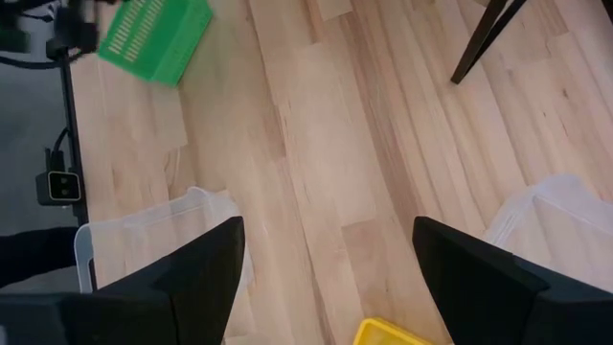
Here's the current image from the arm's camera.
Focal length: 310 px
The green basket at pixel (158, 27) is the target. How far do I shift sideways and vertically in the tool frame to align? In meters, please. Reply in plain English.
Aligning the claw with the green basket at pixel (158, 27) in the gripper frame takes 0.208 m left and 0.097 m up.
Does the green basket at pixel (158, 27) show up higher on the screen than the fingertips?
Yes.
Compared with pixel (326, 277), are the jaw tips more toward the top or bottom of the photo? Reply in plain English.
The jaw tips are nearer the top of the photo than pixel (326, 277).
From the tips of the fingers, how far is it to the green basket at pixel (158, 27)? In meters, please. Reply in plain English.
The distance separating the green basket at pixel (158, 27) from the fingertips is 0.431 m.
